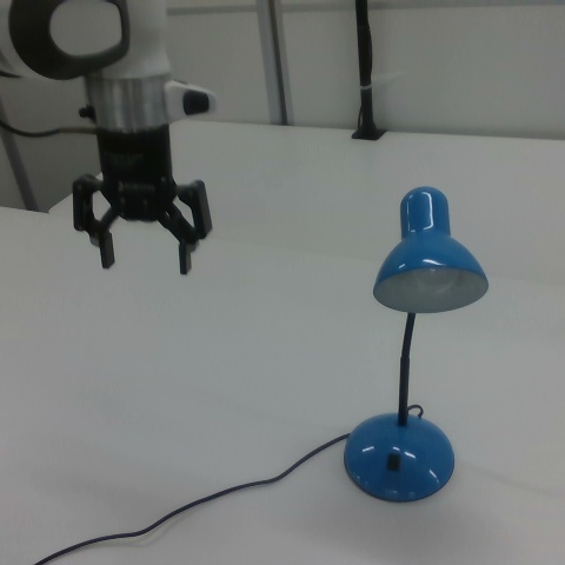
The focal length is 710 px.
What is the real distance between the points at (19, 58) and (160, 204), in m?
0.214
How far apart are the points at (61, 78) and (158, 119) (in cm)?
11.1
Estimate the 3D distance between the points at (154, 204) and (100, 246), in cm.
9.2
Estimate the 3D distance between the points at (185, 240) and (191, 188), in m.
0.060
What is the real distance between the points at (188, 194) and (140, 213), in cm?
6.2
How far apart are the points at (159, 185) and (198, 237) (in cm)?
6.8
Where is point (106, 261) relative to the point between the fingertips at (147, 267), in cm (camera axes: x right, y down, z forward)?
-4.6, -0.7, -0.4
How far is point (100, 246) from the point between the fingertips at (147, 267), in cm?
5.7
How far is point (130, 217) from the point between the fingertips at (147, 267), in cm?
6.7
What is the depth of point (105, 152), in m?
0.727
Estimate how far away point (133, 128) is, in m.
0.714
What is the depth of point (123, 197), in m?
0.759
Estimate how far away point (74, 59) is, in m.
0.613
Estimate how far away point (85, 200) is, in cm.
77.9
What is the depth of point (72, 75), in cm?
63.3
